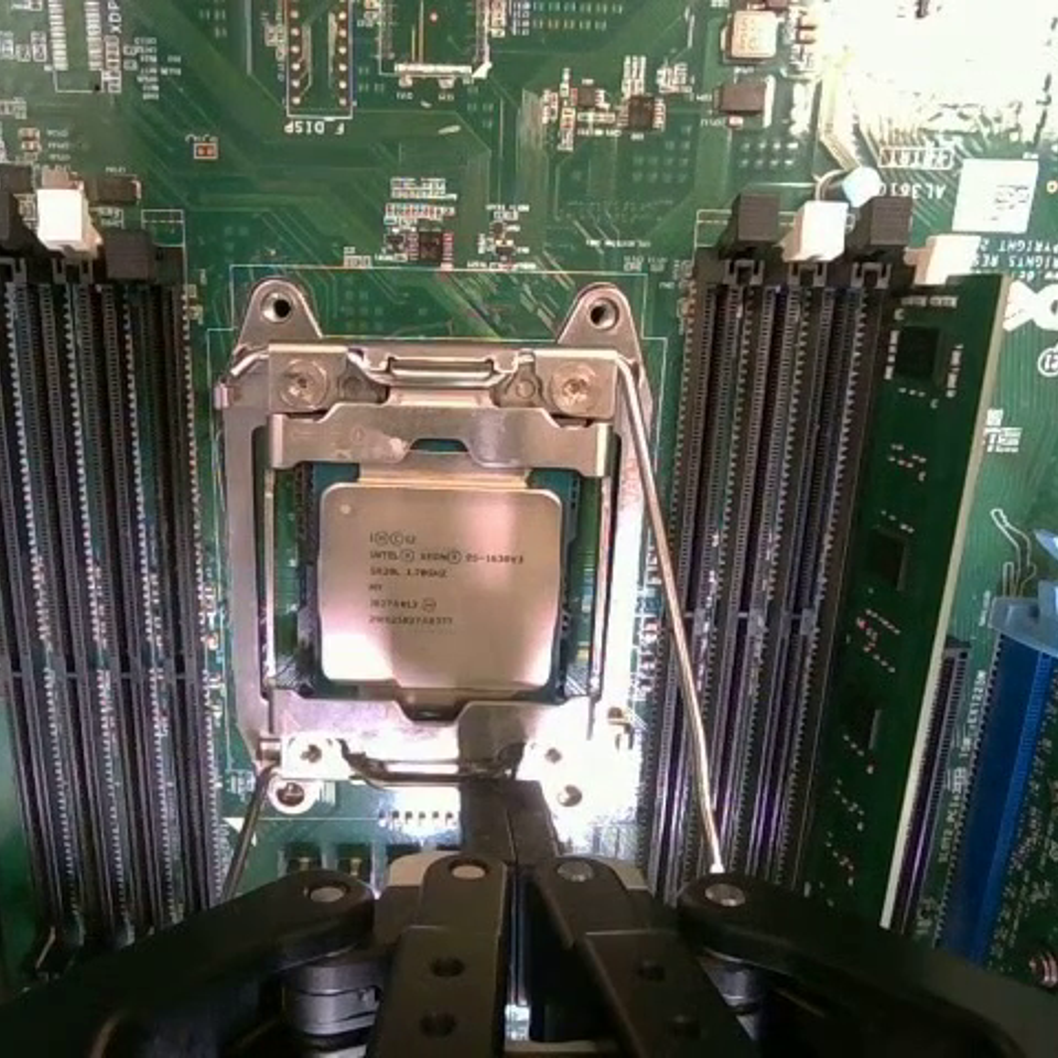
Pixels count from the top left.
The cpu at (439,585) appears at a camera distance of 16 centimeters.
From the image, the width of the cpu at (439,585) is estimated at 5 centimeters.
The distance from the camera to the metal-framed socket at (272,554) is 16 centimeters.
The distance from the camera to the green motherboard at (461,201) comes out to 15 centimeters.
